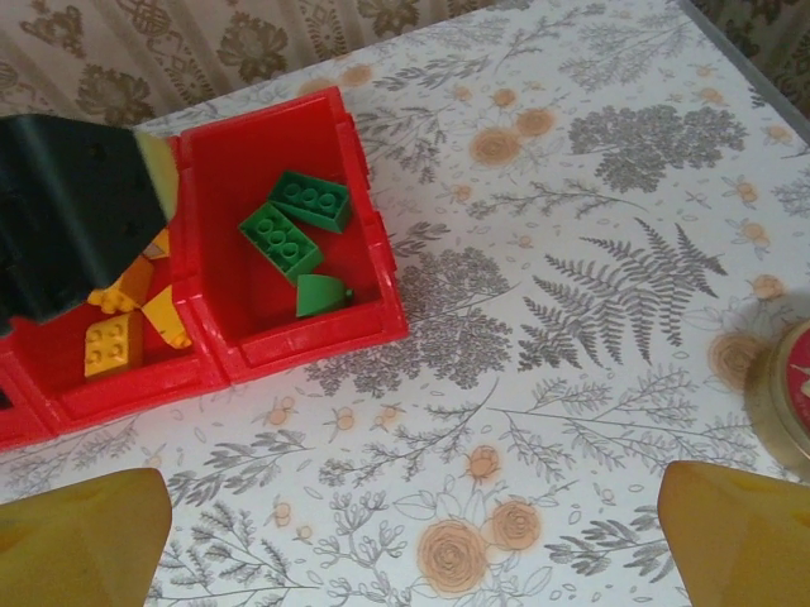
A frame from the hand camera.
For the red tray at [234, 302], what's the left/right correction for the gripper?
Answer:
left: 0.117 meters
How far is the green lego at [313, 201] in front of your fingers, counting only the direction they point?
Answer:
0.308 meters
Is the red tray at [234, 302] beyond where the jaws end up after a 0.42 meters advance along their pointing direction? True or false?
Answer:
false
How far do I shift left or right to line up with the green lego at [313, 201]?
Answer:
left: 0.072 meters
Should the TCP slide left or right to align with the orange lego at [114, 342]?
Answer:
left
